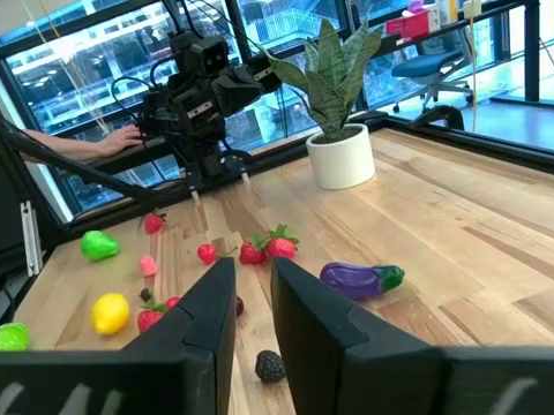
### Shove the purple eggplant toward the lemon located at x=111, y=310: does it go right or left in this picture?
Left

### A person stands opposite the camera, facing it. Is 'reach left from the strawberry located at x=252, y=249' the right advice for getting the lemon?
No

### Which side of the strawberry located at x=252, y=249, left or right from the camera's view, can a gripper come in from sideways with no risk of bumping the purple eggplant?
Left

